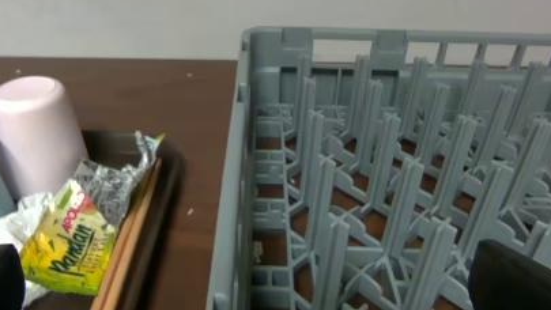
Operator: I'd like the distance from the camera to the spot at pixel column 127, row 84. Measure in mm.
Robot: 531
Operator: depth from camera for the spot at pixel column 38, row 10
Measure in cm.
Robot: 55
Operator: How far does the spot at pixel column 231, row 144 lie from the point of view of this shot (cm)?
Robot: 26
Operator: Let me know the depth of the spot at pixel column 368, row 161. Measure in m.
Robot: 0.40
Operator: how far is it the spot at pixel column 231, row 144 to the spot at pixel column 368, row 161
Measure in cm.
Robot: 18
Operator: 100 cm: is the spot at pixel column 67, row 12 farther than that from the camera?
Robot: No
